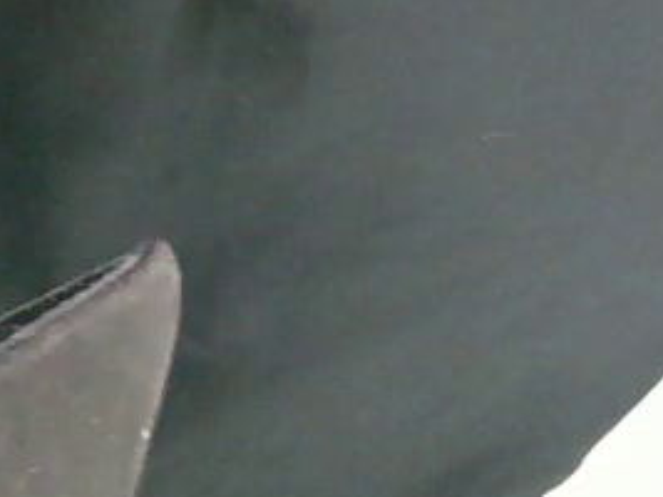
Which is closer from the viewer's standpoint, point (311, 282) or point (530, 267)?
point (311, 282)

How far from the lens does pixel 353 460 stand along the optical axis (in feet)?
1.017

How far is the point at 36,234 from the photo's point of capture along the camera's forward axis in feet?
0.734

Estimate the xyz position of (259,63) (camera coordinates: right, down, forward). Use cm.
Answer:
(-1.8, -4.8, 25.2)

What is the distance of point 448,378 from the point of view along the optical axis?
32.8cm

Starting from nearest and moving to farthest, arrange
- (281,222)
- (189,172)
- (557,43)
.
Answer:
(189,172), (281,222), (557,43)

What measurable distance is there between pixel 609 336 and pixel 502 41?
5.50 inches

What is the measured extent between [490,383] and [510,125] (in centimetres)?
9.1

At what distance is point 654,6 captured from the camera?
34.8cm

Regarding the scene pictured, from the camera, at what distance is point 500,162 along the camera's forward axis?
1.043 feet

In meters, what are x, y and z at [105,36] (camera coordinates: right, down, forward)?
(-0.049, -0.047, 0.222)

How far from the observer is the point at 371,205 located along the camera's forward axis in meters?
0.288

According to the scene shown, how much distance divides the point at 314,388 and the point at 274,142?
0.076 m

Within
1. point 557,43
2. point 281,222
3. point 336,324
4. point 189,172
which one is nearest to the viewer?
point 189,172

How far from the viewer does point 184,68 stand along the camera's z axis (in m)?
0.236

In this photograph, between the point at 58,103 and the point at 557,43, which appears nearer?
the point at 58,103

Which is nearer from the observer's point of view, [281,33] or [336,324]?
[281,33]

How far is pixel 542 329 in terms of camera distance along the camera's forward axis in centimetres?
35.2

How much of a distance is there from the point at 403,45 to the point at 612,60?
10.1 centimetres

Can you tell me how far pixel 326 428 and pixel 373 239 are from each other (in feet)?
0.191

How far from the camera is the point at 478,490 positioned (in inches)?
13.65

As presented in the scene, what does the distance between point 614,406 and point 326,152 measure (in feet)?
0.627

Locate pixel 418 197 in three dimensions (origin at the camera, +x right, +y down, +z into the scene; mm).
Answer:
(27, -16, 299)
